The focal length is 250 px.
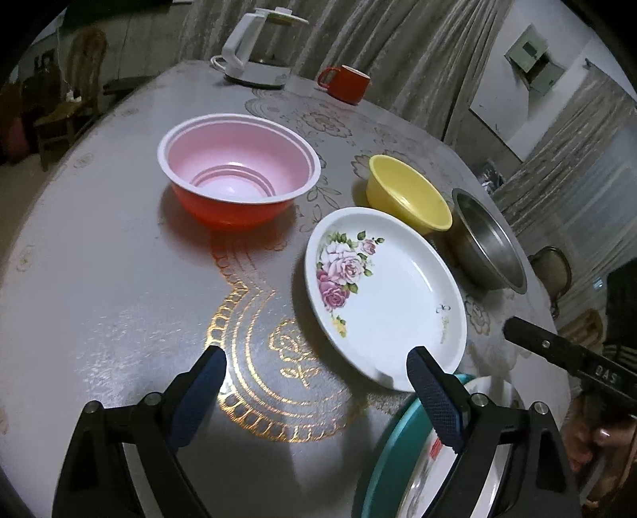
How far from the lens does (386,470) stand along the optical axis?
0.106 m

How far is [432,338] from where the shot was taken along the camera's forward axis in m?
0.187

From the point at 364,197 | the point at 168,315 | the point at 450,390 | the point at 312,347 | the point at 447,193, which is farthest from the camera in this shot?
the point at 447,193

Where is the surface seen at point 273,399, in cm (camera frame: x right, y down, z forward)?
(-2.4, 6.8, 12.5)

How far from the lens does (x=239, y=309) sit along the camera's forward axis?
0.144m

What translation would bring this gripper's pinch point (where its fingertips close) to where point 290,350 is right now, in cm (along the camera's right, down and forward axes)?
(-1.6, 0.9, 1.3)

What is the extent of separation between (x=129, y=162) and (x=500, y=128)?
3033 millimetres

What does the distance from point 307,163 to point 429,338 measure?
0.559 feet

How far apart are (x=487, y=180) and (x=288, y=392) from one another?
284.9 cm

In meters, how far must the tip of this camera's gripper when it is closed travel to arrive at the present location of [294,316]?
0.032

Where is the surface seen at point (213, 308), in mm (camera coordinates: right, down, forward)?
(-62, 18, 138)

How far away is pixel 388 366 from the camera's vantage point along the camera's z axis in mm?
163

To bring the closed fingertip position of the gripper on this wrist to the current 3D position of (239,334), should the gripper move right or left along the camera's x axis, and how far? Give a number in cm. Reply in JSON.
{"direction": "left", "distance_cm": 4.5}

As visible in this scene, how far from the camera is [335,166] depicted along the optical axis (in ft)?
0.908

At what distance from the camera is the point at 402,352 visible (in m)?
0.174

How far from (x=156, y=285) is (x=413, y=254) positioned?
0.700ft

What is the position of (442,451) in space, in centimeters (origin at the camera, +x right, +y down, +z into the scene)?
(7.6, 10.4, 10.5)

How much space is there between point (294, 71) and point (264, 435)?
1781mm

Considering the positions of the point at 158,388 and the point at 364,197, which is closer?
the point at 158,388

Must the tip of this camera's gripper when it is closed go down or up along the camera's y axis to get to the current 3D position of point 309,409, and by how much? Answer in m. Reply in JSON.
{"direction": "down", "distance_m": 0.042}

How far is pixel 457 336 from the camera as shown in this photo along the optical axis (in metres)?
0.175

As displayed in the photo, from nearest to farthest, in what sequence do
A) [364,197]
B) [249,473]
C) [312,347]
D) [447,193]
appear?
[249,473], [312,347], [364,197], [447,193]

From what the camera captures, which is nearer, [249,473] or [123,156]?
[249,473]

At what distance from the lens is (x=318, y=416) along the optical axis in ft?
0.423

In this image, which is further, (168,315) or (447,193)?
(447,193)

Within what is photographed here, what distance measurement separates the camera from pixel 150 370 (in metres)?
0.104
